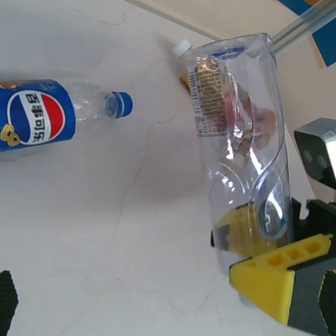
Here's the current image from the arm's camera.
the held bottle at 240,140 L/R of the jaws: right
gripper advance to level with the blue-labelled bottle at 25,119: 18 centimeters
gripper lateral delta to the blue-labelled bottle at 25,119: 12 centimeters left
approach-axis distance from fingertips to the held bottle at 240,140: 11 centimeters
